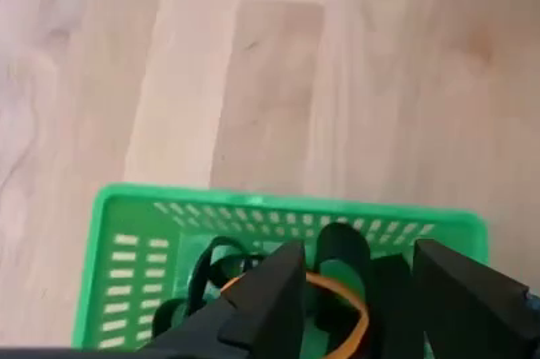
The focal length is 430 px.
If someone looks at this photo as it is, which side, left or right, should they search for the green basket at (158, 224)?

Left.

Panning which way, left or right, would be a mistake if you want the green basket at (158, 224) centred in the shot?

Right.

